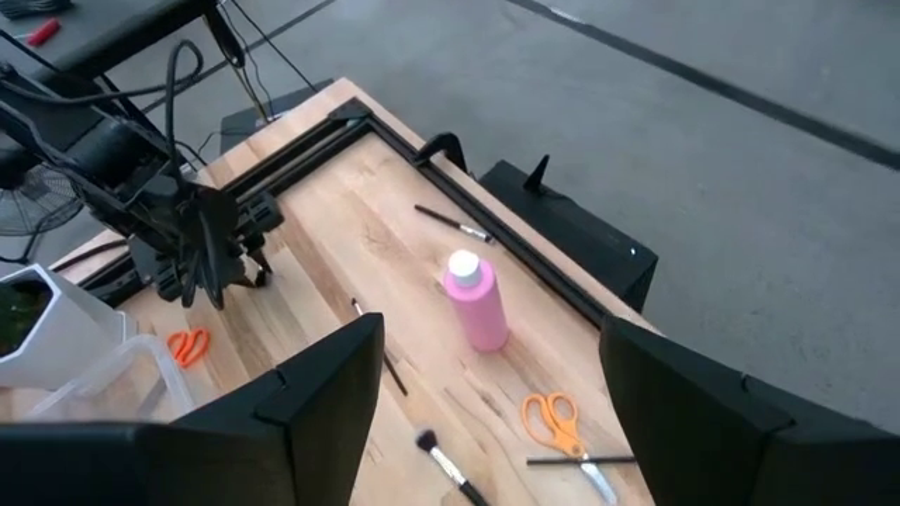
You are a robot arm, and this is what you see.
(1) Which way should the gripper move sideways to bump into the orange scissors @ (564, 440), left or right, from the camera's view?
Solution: Right
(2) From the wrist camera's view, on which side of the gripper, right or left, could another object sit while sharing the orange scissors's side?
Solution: Right
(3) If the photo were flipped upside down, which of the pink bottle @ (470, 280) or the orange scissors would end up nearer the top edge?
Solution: The orange scissors
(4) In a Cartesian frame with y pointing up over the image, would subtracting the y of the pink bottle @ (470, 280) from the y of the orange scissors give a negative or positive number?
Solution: Negative
